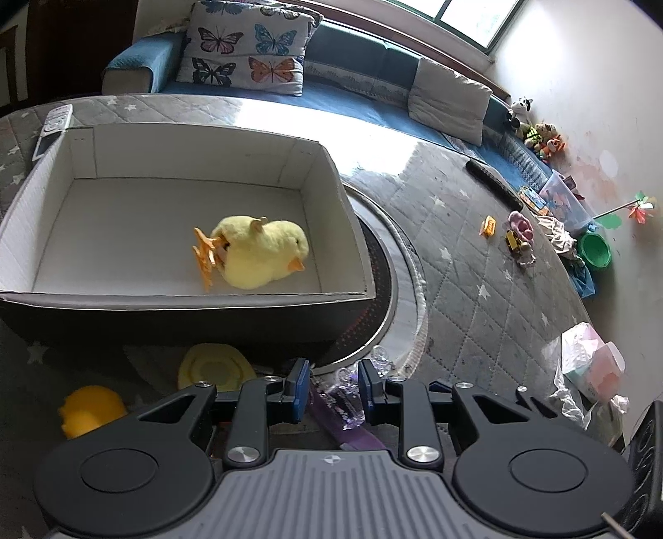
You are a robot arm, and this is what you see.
the point at (532, 387) camera distance (cm): 30.9
the point at (443, 139) distance from viewpoint (cm): 158.7
3D distance between the point at (538, 75) and the point at (318, 285) (cm): 276.8
the point at (116, 245) observed depth (cm): 21.7
the point at (318, 285) distance from lens (cm): 27.5
